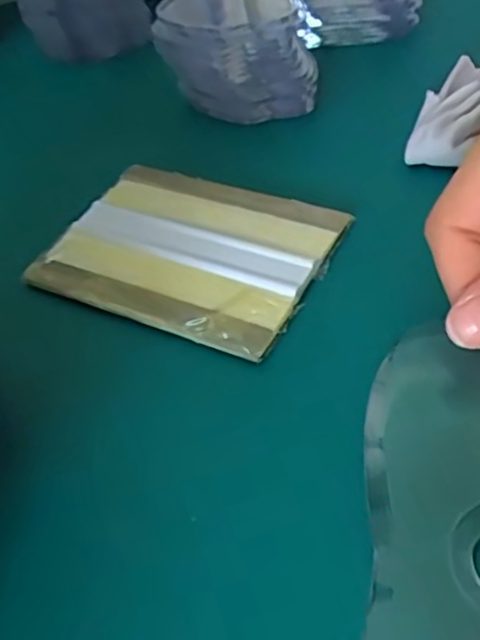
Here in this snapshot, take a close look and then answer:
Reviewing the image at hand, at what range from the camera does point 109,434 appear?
21.7 centimetres

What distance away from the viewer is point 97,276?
0.798ft

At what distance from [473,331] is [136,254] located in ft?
0.41

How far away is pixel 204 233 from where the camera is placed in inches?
9.82

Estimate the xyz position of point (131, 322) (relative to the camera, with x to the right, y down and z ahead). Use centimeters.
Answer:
(-3.7, 0.1, 23.1)

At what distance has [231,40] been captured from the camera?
276mm

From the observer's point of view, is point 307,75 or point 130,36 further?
point 130,36

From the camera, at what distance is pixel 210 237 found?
24.8 centimetres

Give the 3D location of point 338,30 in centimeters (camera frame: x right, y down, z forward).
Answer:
(4.9, -14.6, 33.2)

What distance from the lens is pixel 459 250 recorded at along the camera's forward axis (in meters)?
0.19

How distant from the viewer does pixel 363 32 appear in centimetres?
33.4

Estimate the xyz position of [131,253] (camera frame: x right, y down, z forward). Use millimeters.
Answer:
(-41, -25, 251)

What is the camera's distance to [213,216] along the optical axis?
0.847 feet

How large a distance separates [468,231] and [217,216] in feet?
0.33

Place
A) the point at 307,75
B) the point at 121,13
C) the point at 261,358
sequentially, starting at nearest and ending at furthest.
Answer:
the point at 261,358 < the point at 307,75 < the point at 121,13

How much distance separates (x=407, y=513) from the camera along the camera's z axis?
16.8 centimetres

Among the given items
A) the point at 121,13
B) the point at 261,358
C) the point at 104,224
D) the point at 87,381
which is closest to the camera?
the point at 261,358

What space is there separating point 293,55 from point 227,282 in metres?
0.12

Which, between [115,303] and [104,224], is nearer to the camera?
[115,303]

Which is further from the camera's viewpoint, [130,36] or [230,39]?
[130,36]

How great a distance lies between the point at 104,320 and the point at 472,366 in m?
0.12

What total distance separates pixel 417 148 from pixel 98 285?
134 mm

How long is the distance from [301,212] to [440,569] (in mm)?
140
